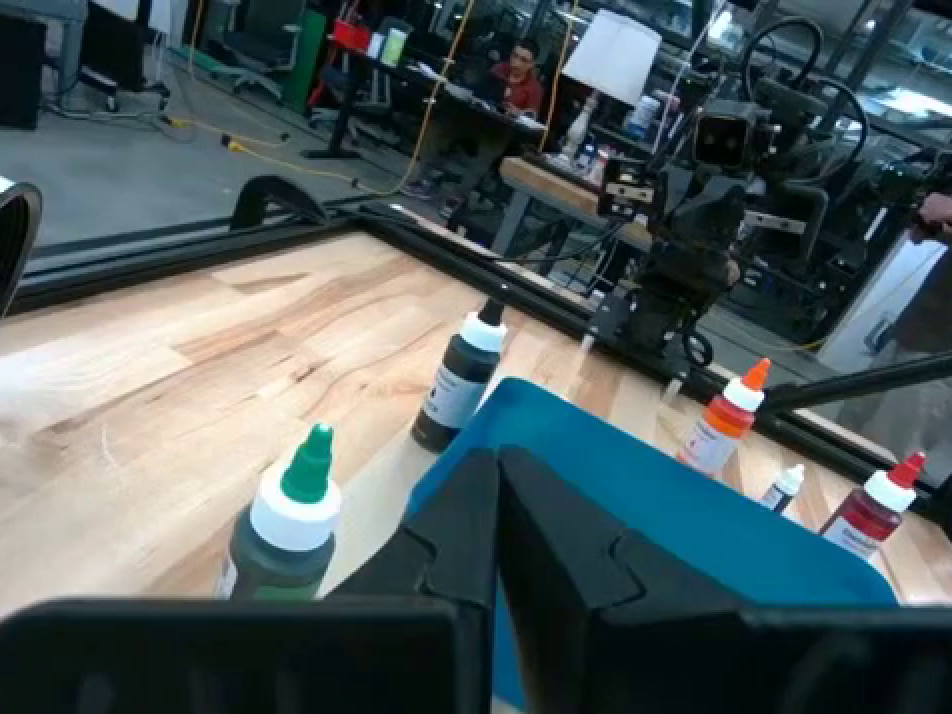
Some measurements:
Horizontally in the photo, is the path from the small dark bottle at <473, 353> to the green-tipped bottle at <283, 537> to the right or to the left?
Left
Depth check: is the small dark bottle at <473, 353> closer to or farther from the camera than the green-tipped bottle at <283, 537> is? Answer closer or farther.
Farther
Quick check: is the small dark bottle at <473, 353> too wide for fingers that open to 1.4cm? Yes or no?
Yes
